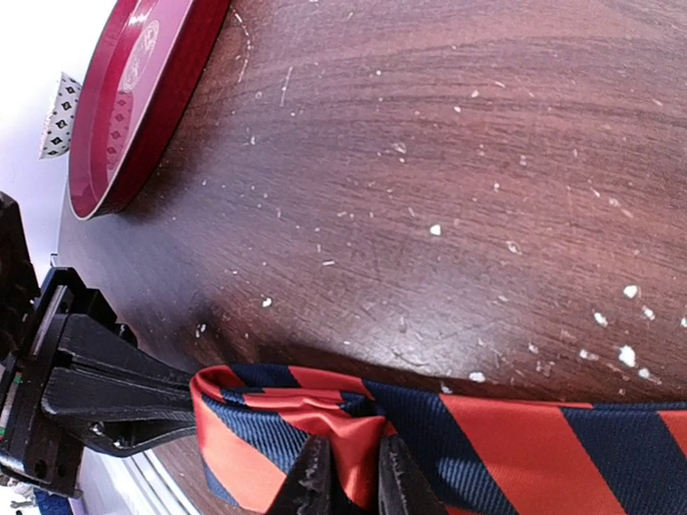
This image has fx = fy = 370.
[request] Am I right that the surface at (322, 275) is closer to the camera than the surface at (597, 456), or not?
[reply] nope
[request] How far is the surface at (231, 334) from me, looking through this camera, in centimetres?
[reply] about 15.1 cm
[request] does the surface at (458, 27) exceed 22 cm in distance from the camera
[reply] nope
